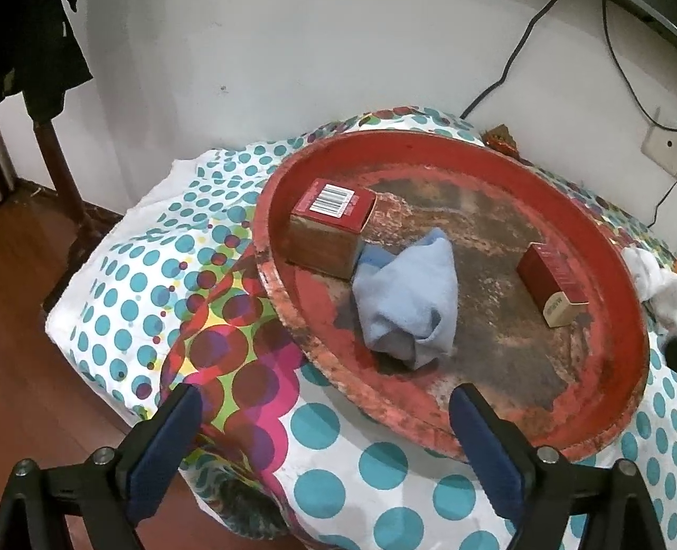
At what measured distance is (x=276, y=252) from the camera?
0.21 metres

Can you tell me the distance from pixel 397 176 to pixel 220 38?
468 mm

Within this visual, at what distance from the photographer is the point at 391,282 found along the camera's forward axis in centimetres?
16.4

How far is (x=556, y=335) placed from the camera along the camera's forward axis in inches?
7.96

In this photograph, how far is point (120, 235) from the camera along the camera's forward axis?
428 mm

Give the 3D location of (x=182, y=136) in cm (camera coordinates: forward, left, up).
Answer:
(66.2, 36.6, 33.8)

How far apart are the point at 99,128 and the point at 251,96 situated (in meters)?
0.62

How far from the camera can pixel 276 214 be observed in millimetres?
217

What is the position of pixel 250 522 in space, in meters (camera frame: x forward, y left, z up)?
(0.397, 0.139, -0.396)

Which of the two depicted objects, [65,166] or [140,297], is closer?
[140,297]

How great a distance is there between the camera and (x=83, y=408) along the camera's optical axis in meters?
0.66

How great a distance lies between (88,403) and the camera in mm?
668

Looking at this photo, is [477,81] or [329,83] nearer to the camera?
[477,81]

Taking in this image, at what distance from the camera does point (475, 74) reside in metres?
0.38

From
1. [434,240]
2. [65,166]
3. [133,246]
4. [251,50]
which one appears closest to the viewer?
[434,240]

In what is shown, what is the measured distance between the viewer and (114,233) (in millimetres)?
435

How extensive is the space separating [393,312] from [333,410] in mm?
59

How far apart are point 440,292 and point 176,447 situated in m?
0.13

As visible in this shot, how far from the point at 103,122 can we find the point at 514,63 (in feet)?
3.40

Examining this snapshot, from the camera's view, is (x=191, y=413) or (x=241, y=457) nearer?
(x=191, y=413)

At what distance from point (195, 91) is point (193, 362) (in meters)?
0.64

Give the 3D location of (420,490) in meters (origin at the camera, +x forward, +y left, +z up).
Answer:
(0.129, -0.041, -0.104)

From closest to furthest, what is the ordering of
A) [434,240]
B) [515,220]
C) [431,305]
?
[431,305]
[434,240]
[515,220]
